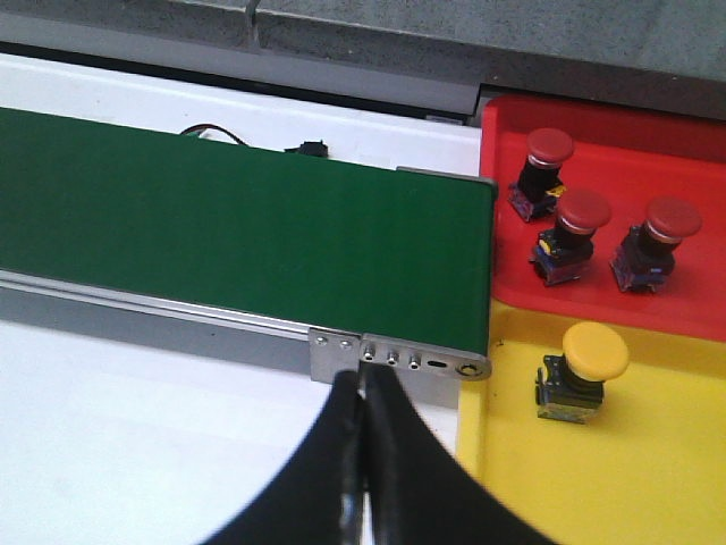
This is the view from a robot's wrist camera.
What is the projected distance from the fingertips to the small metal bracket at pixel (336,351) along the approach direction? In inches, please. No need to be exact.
9 in
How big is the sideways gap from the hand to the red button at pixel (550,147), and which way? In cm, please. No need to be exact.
15 cm right
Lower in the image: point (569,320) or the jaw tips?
the jaw tips
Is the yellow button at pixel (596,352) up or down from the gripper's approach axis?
down
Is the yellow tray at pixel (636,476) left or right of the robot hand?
right
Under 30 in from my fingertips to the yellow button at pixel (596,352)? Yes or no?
yes
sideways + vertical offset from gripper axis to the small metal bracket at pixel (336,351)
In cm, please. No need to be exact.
2 cm left; 11 cm down
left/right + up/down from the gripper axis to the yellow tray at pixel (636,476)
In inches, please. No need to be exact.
7 in right; 7 in down
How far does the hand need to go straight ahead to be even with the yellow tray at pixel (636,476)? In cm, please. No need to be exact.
20 cm
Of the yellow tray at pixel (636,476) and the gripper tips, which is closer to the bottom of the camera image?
the yellow tray at pixel (636,476)
